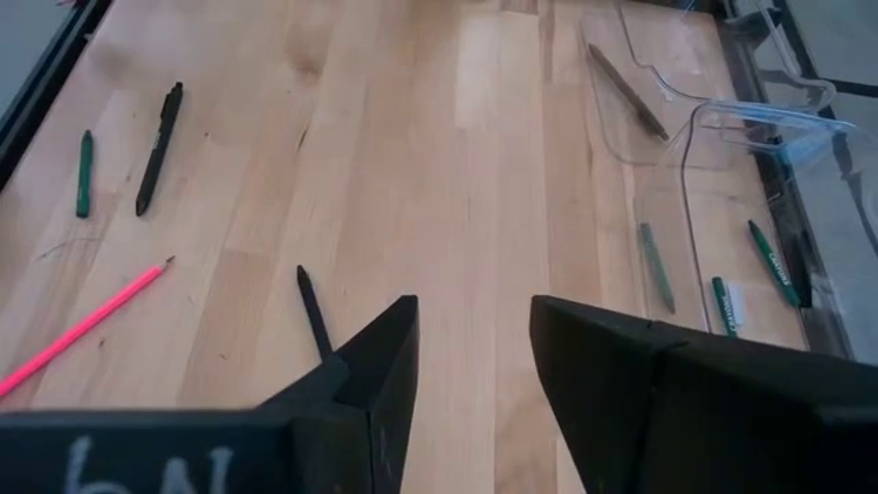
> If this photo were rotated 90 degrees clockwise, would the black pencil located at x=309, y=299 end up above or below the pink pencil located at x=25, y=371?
Below.
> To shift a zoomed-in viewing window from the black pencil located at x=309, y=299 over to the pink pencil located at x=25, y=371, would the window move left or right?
Left.
